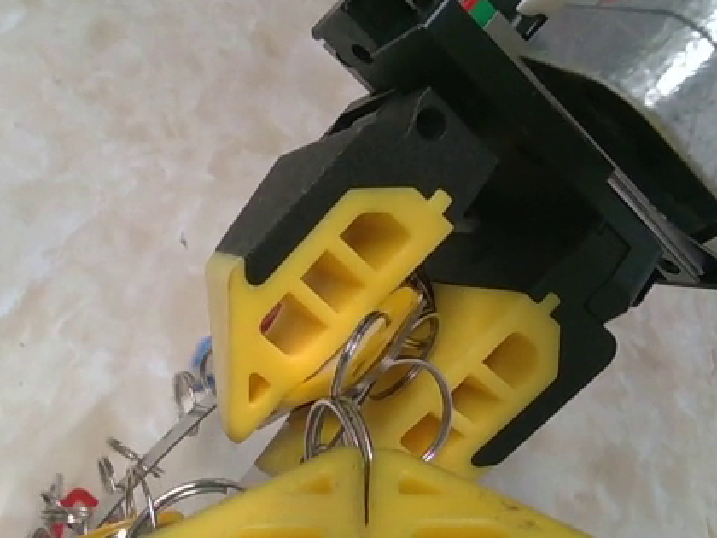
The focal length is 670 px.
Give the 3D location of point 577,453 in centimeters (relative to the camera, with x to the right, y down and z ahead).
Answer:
(14.3, 12.0, 44.1)

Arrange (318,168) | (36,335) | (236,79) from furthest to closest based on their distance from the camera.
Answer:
(236,79) > (36,335) > (318,168)

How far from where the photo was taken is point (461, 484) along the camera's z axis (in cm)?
8.1

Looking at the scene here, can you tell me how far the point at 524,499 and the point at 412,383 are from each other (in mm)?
298

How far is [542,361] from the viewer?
13.5 cm

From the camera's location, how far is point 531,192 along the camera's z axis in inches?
5.54

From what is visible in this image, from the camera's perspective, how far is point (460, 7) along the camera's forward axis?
11.5 cm

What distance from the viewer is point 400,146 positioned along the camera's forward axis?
11.9 centimetres

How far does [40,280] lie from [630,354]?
16.40 inches

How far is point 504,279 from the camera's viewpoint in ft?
0.461

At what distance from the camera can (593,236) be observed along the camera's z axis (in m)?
0.131

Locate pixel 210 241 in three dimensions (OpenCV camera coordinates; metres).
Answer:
(-0.078, -0.015, 0.355)

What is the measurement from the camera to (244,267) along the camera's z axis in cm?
12.1

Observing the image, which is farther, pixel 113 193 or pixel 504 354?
pixel 113 193

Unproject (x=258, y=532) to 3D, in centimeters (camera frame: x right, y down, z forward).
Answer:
(-1.1, 2.8, 7.2)

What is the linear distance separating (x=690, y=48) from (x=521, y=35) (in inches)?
2.47

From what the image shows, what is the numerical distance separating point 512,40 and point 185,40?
1.073 ft

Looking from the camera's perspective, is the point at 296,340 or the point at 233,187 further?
the point at 233,187

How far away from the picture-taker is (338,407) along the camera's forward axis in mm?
128

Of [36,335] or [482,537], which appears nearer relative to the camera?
[482,537]

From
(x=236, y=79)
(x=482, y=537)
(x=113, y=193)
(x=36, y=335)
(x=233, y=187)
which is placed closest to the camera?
(x=482, y=537)

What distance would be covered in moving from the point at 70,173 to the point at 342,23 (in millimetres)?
234

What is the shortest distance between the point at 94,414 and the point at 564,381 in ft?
0.723
